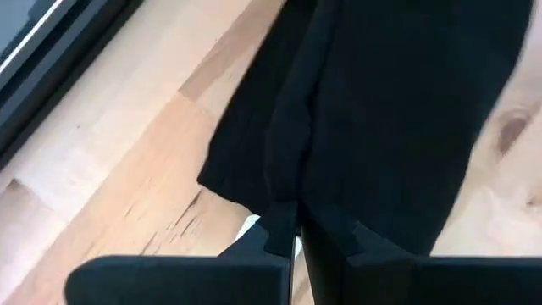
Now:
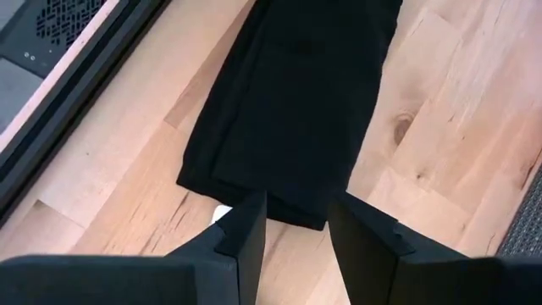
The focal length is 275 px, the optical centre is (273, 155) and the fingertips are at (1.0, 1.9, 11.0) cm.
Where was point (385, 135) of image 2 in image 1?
[487, 137]
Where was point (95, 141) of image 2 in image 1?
[89, 110]
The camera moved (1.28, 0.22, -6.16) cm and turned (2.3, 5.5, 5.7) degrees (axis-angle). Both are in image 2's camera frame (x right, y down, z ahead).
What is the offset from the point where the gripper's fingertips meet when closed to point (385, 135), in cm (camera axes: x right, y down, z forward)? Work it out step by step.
Same point in image 1: (487, 137)
Lens distortion: small
Corrected for the turn = (487, 137) rotated by (-2.3, -5.5, -5.7) degrees = (445, 130)
Shift in x = 445 − 385 = 60 px
Pixels from centre = 445 − 273 = 172 px
Depth = (focal length × move right − pixels from centre × move ahead) ÷ shift = (275 × 1.28 − 172 × (-6.16)) ÷ 60 = (352 − (-1059.52)) ÷ 60 = 1411.52 ÷ 60 = 23.5 cm
Right of the camera = (x − centre x) × depth ÷ focal length = (385 − 273) × 23.5 ÷ 275 = 9.6 cm
Down from the camera = (y − centre y) × depth ÷ focal length = (135 − 155) × 23.5 ÷ 275 = -1.7 cm
Offset = (right, down, depth) − fingertips = (9.6, -1.7, 23.5) − (1.0, 1.9, 11.0) = (8.6, -3.6, 12.5) cm
Between the fingers? no
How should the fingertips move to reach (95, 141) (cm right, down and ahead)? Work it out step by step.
Same point in image 1: (89, 110)
Lens distortion: small
Corrected for the turn = (89, 110) rotated by (-2.3, -5.5, -5.7) degrees = (46, 139)
Shift in x = 46 − 95 = -49 px
Pixels from centre = 46 − 273 = -227 px
Depth = (focal length × move right − pixels from centre × move ahead) ÷ shift = (275 × 1.28 − (-227) × (-6.16)) ÷ (-49) = (352 − 1398.32) ÷ (-49) = -1046.32 ÷ (-49) = 21.4 cm
Right of the camera = (x − centre x) × depth ÷ focal length = (95 − 273) × 21.4 ÷ 275 = -13.9 cm
Down from the camera = (y − centre y) × depth ÷ focal length = (141 − 155) × 21.4 ÷ 275 = -1.1 cm
Offset = (right, down, depth) − fingertips = (-13.9, -1.1, 21.4) − (1.0, 1.9, 11.0) = (-14.9, -3.0, 10.4) cm
Between the fingers? no
